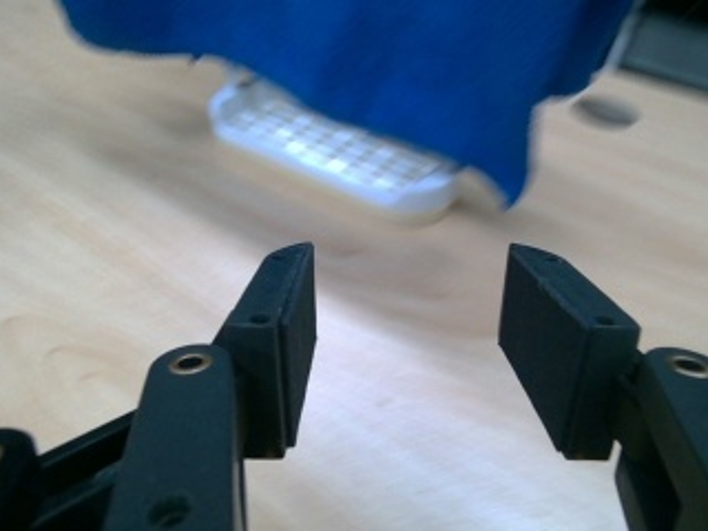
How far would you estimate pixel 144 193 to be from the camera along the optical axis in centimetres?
28.1

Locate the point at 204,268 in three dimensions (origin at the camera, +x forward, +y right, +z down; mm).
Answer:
(243, -74, 2)

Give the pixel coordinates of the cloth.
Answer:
[368, 67]

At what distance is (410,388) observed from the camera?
20.1cm

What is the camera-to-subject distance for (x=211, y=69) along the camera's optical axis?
1.285 feet

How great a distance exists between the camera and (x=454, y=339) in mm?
219

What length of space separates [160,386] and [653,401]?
6.6 cm

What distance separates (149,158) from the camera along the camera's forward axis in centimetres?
30.5

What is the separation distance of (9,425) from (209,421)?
17.5 cm

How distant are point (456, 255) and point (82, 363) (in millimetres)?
182

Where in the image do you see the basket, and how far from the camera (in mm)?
[346, 155], 288 mm

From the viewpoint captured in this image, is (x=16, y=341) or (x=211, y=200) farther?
(x=211, y=200)

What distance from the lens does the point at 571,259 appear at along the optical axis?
0.259m

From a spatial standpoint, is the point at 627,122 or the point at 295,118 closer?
the point at 295,118

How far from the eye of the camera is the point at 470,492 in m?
0.174

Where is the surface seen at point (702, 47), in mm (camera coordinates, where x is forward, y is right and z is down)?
(1279, 959, -601)

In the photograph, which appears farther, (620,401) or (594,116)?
(594,116)

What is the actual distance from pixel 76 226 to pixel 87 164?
0.189ft

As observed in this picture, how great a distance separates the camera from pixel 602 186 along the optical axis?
307 millimetres
